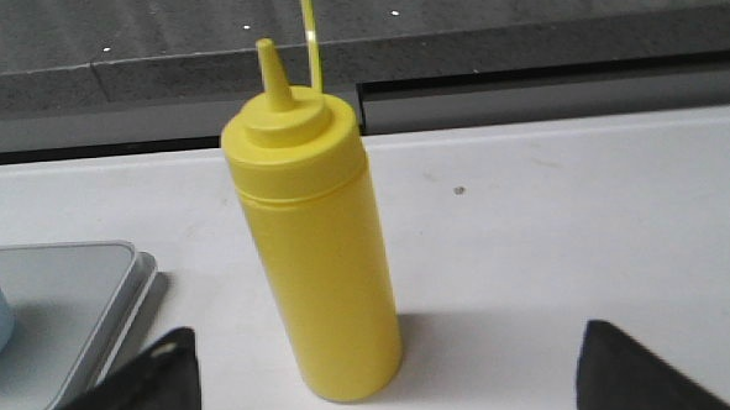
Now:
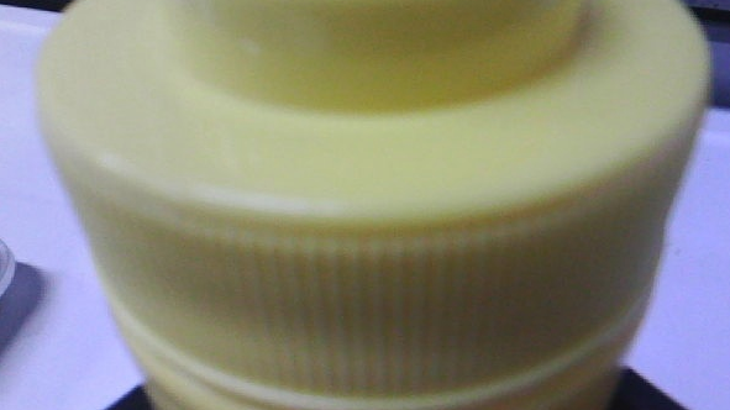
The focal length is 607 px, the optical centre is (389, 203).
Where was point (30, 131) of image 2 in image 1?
[121, 215]
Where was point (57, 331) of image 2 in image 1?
[183, 294]
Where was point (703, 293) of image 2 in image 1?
[514, 201]
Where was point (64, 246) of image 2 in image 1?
[170, 259]
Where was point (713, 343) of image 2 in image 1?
[521, 219]
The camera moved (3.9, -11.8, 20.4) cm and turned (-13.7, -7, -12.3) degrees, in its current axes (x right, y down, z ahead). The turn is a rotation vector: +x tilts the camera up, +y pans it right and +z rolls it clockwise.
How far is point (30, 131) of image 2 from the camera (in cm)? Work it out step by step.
Match in image 1: (121, 215)
Lens distortion: small
With the camera's turn undone = (121, 215) rotated by (13.7, 7, 12.3) degrees = (217, 22)
Parallax in x = 217 - 30 = 187 px
Pixels from centre = 217 - 389 = -172 px
Depth = (focal length * move right - pixels from centre * move ahead) / parallax = (607 * 3.9 - (-172) * 20.4) / 187 = (2367.3 - (-3508.8)) / 187 = 5876.1 / 187 = 31.4 cm
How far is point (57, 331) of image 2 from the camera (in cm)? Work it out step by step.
Match in image 1: (183, 294)
Lens distortion: small
With the camera's turn undone = (183, 294) rotated by (13.7, 7, 12.3) degrees = (264, 112)
Parallax in y = 112 - 331 = -219 px
Pixels from centre = 112 - 203 = -91 px
Depth = (focal length * move down - pixels from centre * move ahead) / parallax = (607 * (-11.8) - (-91) * 20.4) / (-219) = (-7162.6 - (-1856.4)) / (-219) = -5306.2 / (-219) = 24.2 cm
